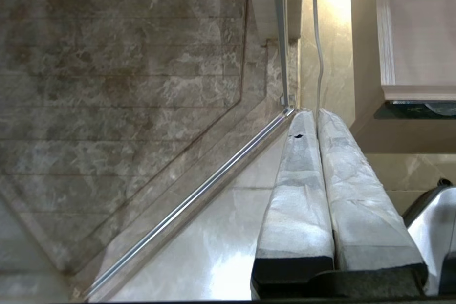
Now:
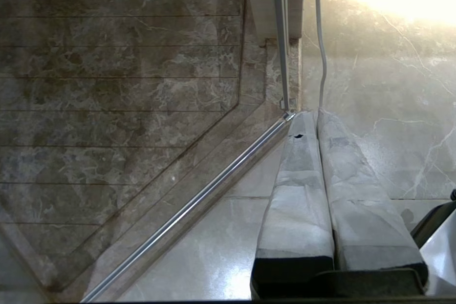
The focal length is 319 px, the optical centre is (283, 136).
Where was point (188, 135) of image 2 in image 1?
[193, 129]
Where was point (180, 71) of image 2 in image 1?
[185, 69]
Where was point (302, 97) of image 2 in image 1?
[301, 94]
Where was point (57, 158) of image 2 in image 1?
[70, 151]
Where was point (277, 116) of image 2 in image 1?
[277, 111]
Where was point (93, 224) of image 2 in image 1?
[103, 212]
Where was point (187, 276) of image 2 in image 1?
[193, 262]
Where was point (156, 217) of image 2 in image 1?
[163, 206]
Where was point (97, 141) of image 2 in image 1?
[108, 134]
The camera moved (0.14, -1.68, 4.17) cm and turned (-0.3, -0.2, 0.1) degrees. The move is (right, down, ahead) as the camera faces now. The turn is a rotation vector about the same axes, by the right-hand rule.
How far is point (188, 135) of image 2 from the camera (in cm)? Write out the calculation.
Same point in image 1: (193, 129)
Lens distortion: small
With the camera's turn undone = (193, 129) rotated by (0.3, 0.2, -0.1) degrees = (194, 127)
Disparity in y = 127 - 135 = -8 px, too small to triangulate
Depth by eye ≈ 68.4 cm
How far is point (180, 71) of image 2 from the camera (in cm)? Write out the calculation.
Same point in image 1: (185, 69)
Lens distortion: small
With the camera's turn undone = (185, 69) rotated by (0.3, 0.2, -0.1) degrees = (186, 67)
Disparity in x = 186 - 180 = 6 px, too small to triangulate
Depth by eye ≈ 72.4 cm
